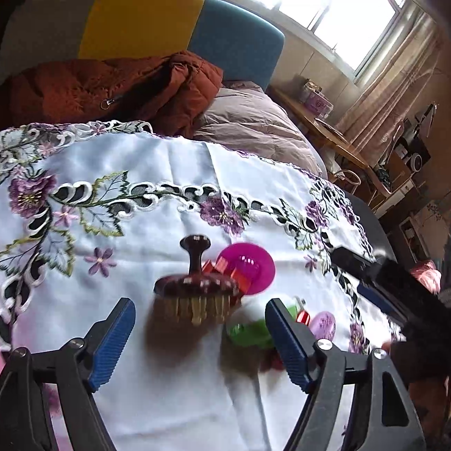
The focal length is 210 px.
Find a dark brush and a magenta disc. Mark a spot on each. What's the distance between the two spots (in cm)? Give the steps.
Dark brush: at (196, 295), depth ≈ 13.6 cm
Magenta disc: at (248, 267), depth ≈ 18.9 cm
Offset in the image plane ≈ 4.8 cm
Depth offset = 18.9 − 13.6 = 5.3 cm
Straight-line distance = √(offset in the image plane² + depth offset²) = √(4.8² + 5.3²) = 7.2 cm
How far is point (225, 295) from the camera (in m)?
0.145
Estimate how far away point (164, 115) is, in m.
0.426
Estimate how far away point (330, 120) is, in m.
1.114
